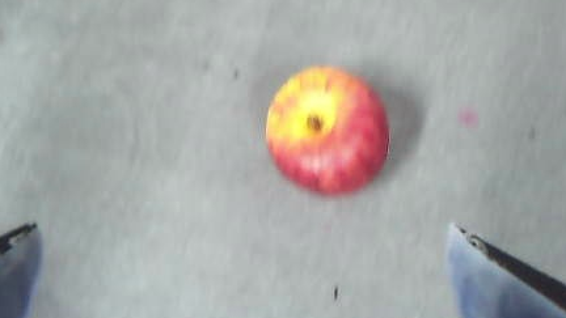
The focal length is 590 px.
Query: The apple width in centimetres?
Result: 6.8 cm
